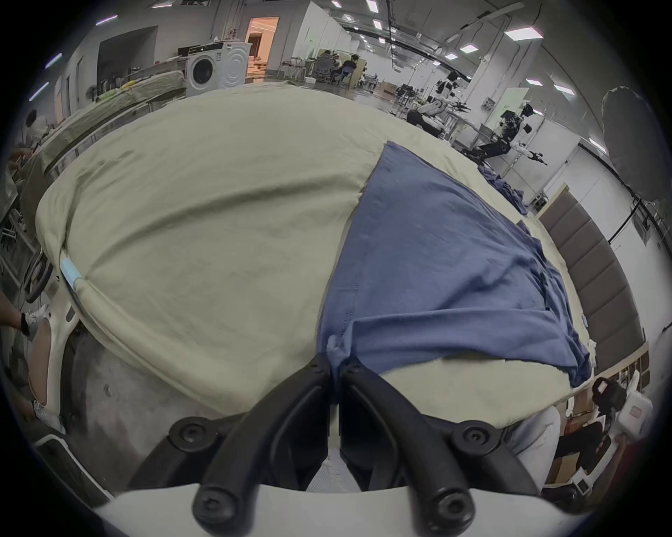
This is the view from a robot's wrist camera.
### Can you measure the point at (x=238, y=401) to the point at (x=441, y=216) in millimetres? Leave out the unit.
278

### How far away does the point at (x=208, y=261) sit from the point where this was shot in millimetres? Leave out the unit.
124

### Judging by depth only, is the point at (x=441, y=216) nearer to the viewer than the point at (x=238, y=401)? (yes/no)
no

